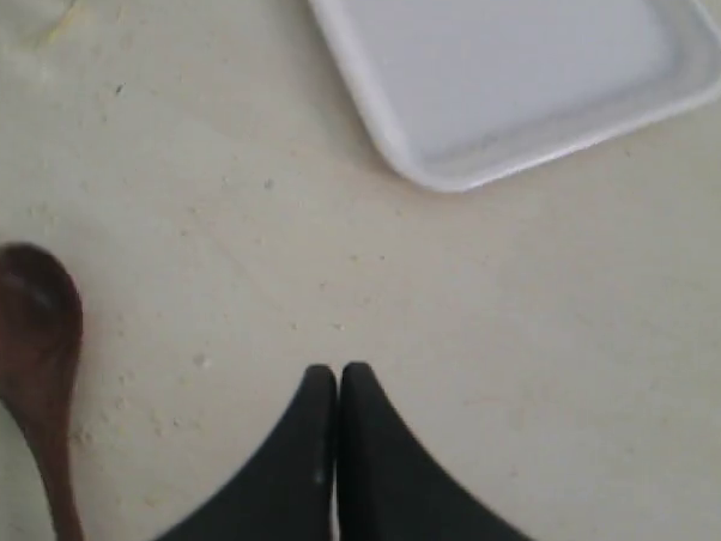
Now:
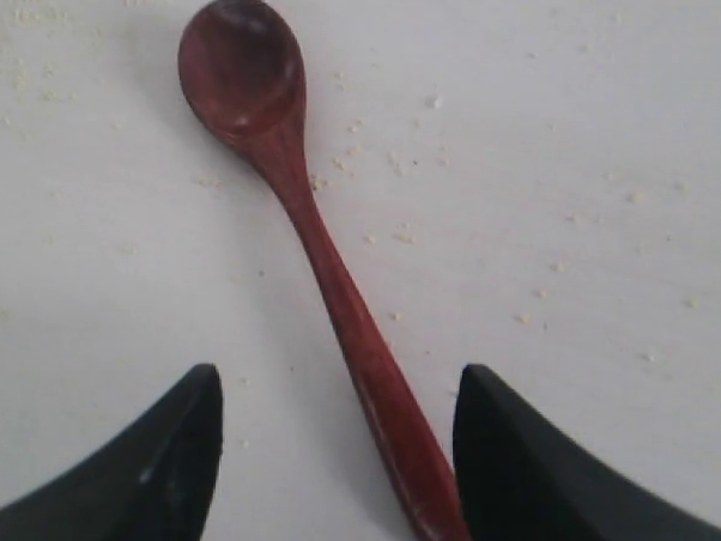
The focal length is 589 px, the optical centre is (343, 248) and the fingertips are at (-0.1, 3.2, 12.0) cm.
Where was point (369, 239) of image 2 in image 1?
[120, 499]
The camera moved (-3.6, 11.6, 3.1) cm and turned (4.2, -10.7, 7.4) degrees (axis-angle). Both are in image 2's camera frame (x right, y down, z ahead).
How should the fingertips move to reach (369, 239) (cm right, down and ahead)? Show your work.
In image 1: (120, 499)
Lens distortion: small
With the camera's turn undone = (120, 499) rotated by (-4.2, 10.7, -7.4) degrees = (269, 558)
Parallax in y = 558 - 239 = 319 px
Pixels from centre = 558 - 248 = 310 px
Depth = (focal length * move down - pixels from centre * move ahead) / parallax = (589 * 11.6 - 310 * 3.1) / 319 = (6832.4 - 961) / 319 = 5871.4 / 319 = 18.4 cm
Right of the camera = (x - centre x) * depth / focal length = (369 - 343) * 18.4 / 589 = 0.8 cm
Down from the camera = (y - centre y) * depth / focal length = (239 - 248) * 18.4 / 589 = -0.3 cm
From the fingertips = (right, down, depth) - fingertips = (0.8, -0.3, 18.4) - (-0.1, 3.2, 12.0) = (0.9, -3.5, 6.4) cm
Would closing now pinch that exact spot? no
